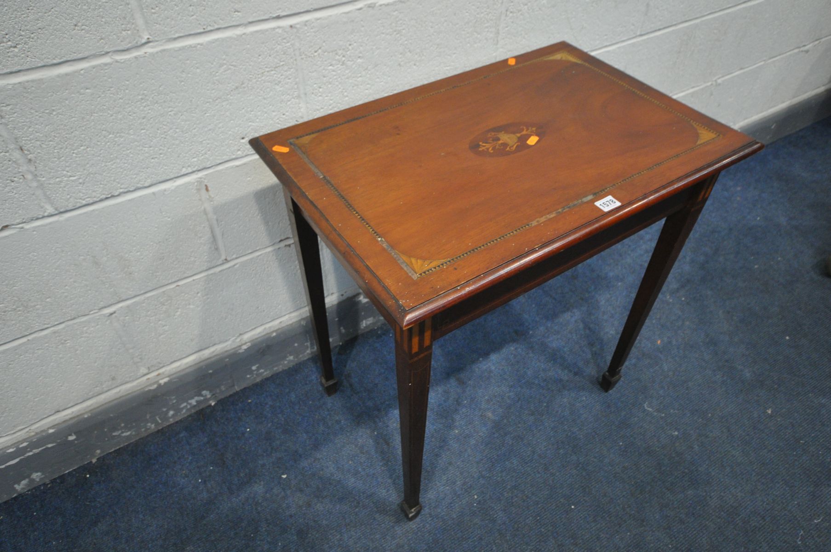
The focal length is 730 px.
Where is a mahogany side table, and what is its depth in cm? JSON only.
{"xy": [491, 200], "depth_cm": 109.7}
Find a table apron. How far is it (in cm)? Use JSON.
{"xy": [553, 266], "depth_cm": 112.9}
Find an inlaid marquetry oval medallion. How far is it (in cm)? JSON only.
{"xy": [507, 139], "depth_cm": 121.4}
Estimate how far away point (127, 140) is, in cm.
119.3
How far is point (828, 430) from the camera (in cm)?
160.0
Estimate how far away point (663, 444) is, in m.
1.582
